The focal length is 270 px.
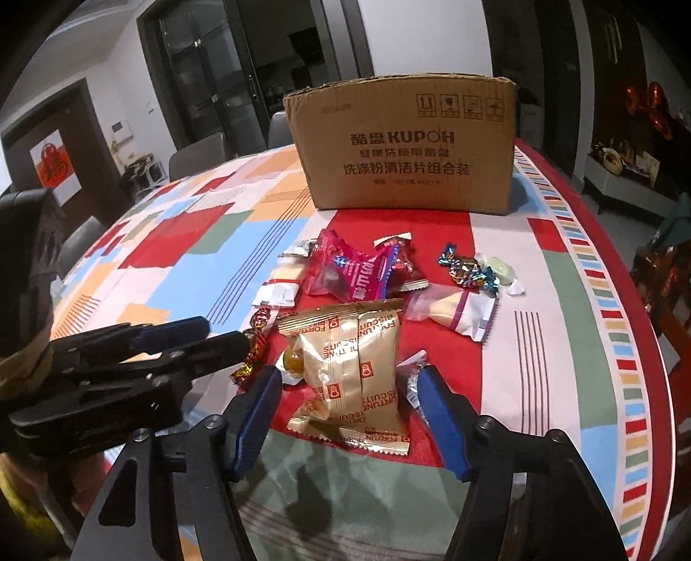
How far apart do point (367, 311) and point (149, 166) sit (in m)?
2.456

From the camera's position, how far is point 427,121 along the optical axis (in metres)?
0.201

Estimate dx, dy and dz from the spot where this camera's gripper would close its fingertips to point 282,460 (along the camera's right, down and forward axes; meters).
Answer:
(-0.040, 0.060, 0.003)

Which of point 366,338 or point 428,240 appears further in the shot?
point 428,240

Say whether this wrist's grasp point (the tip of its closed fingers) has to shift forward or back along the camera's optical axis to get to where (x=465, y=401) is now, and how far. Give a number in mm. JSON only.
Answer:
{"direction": "back", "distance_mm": 44}

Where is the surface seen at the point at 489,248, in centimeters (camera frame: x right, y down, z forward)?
(13.0, -4.5, 22.1)

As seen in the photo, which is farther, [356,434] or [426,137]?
[426,137]

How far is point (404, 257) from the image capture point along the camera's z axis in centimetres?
20.6

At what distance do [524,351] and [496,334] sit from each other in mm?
24

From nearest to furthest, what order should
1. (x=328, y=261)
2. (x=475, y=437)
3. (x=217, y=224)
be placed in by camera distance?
(x=475, y=437), (x=328, y=261), (x=217, y=224)

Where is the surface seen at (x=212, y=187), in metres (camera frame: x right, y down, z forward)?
(-0.340, -0.272, 0.557)

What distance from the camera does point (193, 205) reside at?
1.614 ft

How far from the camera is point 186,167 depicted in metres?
0.838

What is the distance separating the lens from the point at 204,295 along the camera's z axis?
0.255 meters

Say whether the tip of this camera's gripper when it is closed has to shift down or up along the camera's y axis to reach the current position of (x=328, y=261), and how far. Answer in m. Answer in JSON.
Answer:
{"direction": "up", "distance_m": 0.063}

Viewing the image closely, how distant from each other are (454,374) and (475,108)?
22.3cm

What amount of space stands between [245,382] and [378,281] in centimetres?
12.0

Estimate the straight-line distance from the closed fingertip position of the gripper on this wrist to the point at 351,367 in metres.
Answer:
0.012

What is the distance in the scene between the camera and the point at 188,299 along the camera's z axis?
10.10 inches

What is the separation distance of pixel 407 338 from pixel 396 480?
0.093m

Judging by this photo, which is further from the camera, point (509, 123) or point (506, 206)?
point (506, 206)

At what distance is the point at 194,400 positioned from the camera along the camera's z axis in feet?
0.557

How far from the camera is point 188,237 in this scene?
1.237 feet

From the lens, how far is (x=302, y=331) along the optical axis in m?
0.135

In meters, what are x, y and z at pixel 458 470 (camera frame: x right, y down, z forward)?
(0.033, 0.052, 0.062)

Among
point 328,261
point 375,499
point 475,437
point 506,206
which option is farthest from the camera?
point 506,206

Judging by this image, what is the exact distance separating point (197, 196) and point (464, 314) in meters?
0.649
